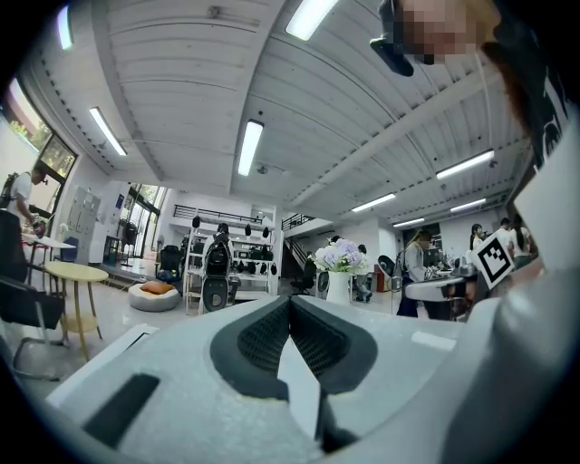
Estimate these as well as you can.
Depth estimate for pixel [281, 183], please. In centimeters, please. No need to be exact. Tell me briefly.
The range from the camera to pixel [281, 183] is 334 centimeters.
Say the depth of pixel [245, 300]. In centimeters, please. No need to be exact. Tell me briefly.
The camera sees pixel [245, 300] at a depth of 283 centimeters.
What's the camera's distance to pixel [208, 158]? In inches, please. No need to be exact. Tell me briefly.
In camera coordinates, pixel [208, 158] has a depth of 91 inches.
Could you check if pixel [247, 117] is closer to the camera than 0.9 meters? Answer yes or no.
no
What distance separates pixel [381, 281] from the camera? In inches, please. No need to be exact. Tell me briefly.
In camera coordinates, pixel [381, 281] has a depth of 169 inches.
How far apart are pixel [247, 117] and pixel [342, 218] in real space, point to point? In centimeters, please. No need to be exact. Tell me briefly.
Straight-line distance, pixel [247, 117] to pixel [342, 218]: 454 centimeters.
